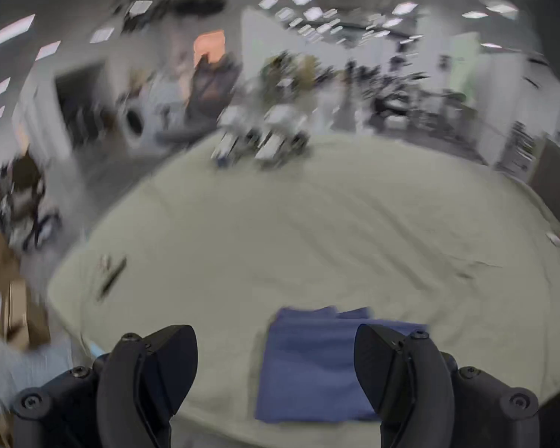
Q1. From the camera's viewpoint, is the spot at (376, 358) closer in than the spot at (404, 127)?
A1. Yes

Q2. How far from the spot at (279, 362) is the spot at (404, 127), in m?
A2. 3.66m

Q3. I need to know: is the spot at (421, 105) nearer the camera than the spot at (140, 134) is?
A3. No

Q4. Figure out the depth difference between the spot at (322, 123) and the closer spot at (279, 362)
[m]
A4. 2.63m

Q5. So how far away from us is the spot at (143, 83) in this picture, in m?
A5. 1.59m

